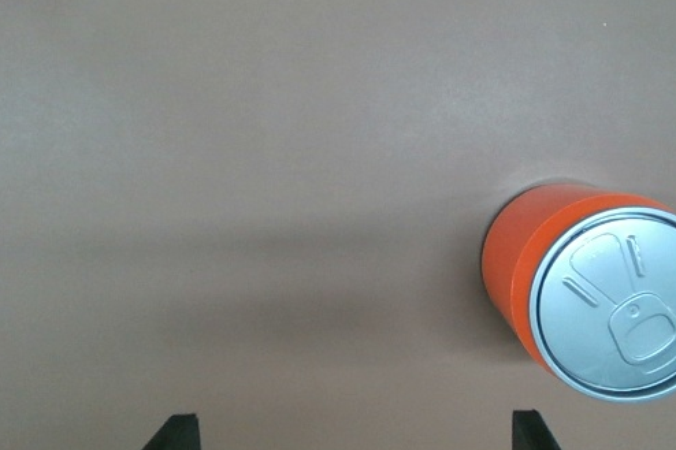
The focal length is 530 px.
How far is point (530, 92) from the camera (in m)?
0.604
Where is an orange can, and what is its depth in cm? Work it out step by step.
Position in the image: (612, 289)
Opposite edges: (549, 369), (660, 203)
Size in the image = sqrt((660 - 549)**2 + (369 - 203)**2) = 200 px
Real size ~ 16.4 cm
Depth = focal length * real size / size in the image = 530 * 16.4 / 200 = 43.5 cm
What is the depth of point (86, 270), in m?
0.646
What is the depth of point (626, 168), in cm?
61.2
